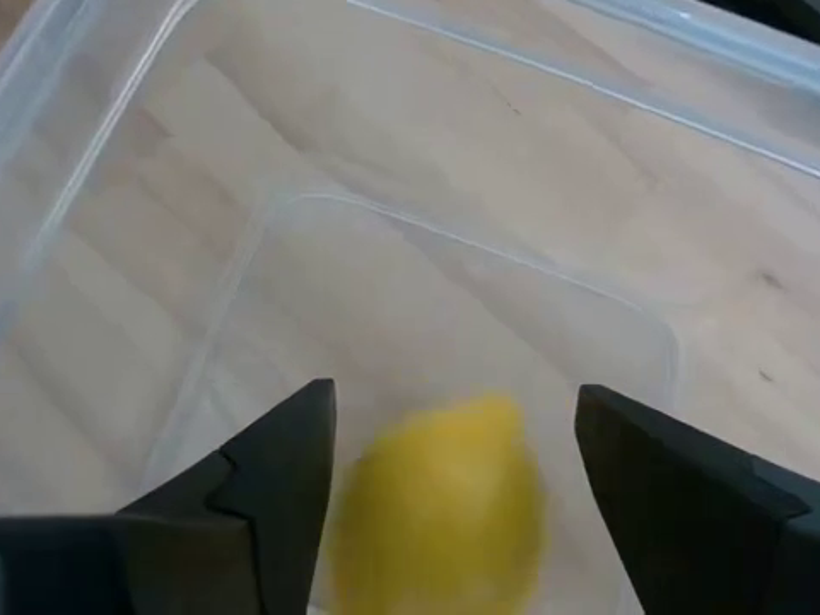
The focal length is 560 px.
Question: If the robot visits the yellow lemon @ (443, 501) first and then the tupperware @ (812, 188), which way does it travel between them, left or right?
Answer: Right

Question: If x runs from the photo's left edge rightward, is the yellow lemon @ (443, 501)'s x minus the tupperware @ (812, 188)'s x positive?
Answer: No

